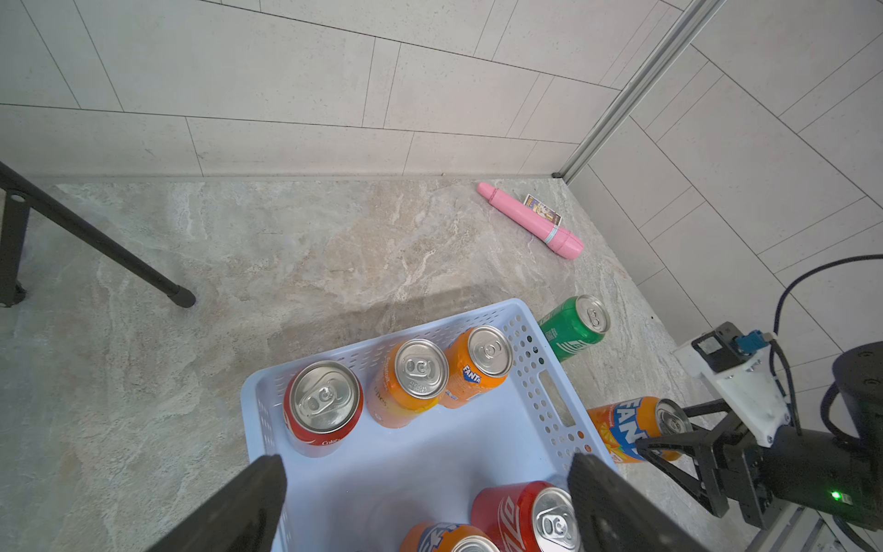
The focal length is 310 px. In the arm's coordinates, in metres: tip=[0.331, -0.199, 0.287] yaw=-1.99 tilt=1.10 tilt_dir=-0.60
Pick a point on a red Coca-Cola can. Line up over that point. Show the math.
Red Coca-Cola can: pixel (522, 514)
Spot straight below the gripper: (337, 500)
Gap right in the picture ~ 0.143 m
Gap up in the picture ~ -0.011 m
Picture right, in the arm's axes = (cos(yaw), sin(yaw)) = (cos(-1.99), sin(-1.99)) = (-0.407, -0.913)
Picture up, in the arm's axes = (-sin(yaw), cos(yaw)) = (0.913, -0.407)
Move = gap right * picture right + gap up * picture up = 0.143 * (-0.407, -0.913) + (-0.011) * (0.913, -0.407) = (-0.068, -0.126) m
Target = tip + move = (0.331, -0.199) + (-0.068, -0.126) = (0.263, -0.325) m
Distance to move = sqrt((-0.068)**2 + (-0.126)**2) = 0.143 m
Already lined up (within 0.02 m)? 0.143 >= 0.02, so no
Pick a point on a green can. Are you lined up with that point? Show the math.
Green can: pixel (575, 326)
Spot straight below the gripper: (337, 500)
Gap right in the picture ~ 0.252 m
Gap up in the picture ~ 0.170 m
Picture right, in the arm's axes = (cos(yaw), sin(yaw)) = (cos(-1.99), sin(-1.99)) = (-0.407, -0.913)
Picture up, in the arm's axes = (-sin(yaw), cos(yaw)) = (0.913, -0.407)
Move = gap right * picture right + gap up * picture up = 0.252 * (-0.407, -0.913) + 0.170 * (0.913, -0.407) = (0.053, -0.299) m
Target = tip + move = (0.331, -0.199) + (0.053, -0.299) = (0.384, -0.498) m
Distance to move = sqrt(0.053**2 + (-0.299)**2) = 0.304 m
Lined up (within 0.02 m)? 0.304 >= 0.02, so no
